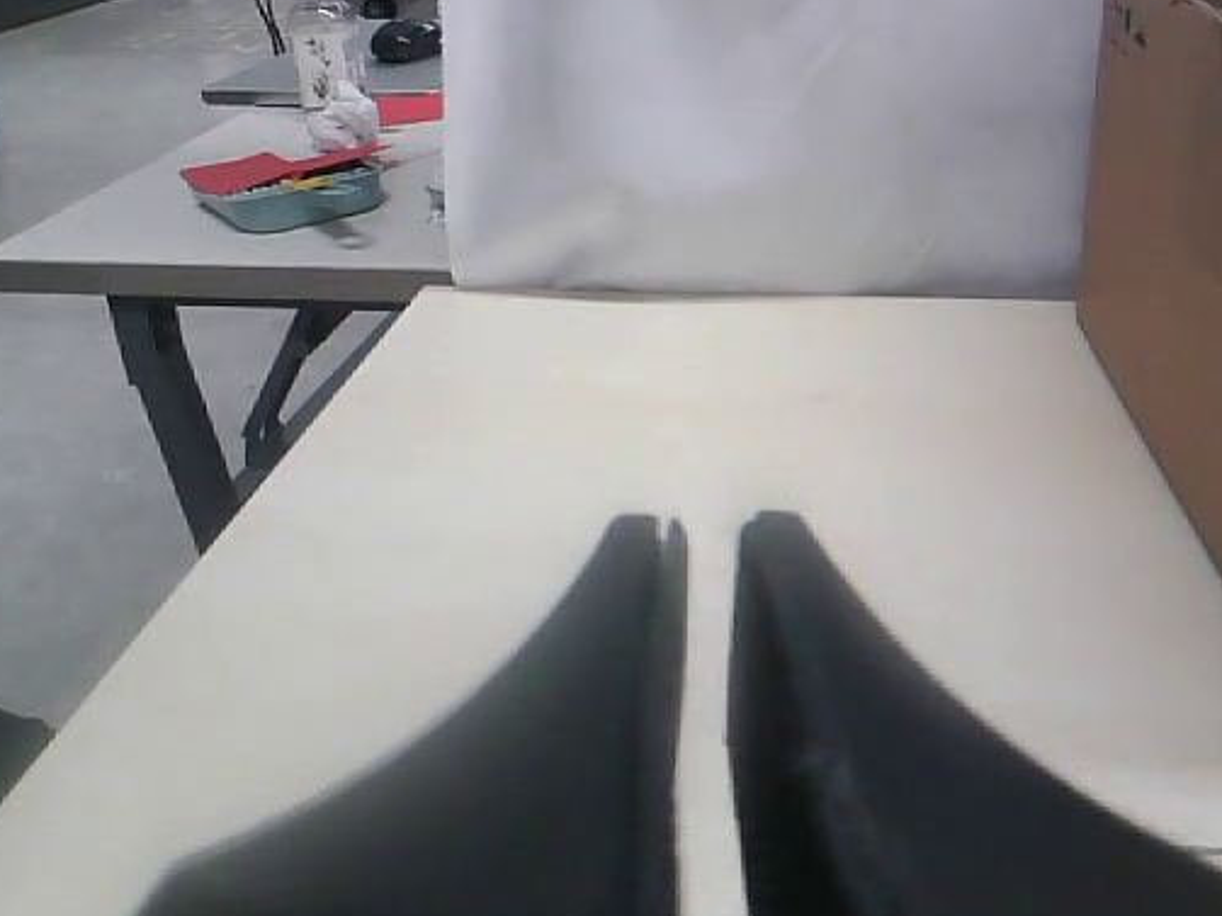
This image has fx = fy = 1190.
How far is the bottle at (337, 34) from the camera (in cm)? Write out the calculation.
Actual size ~ 7.3 cm
Edges: (293, 42), (362, 30)
Size in the image = sqrt((362 - 293)**2 + (42 - 30)**2) = 70 px
Distance from the camera = focal length * actual size / size in the image = 1190 * 7.3 / 70 = 124.1 cm
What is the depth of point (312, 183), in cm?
105.7
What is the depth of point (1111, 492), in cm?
53.7
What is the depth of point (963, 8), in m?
0.66
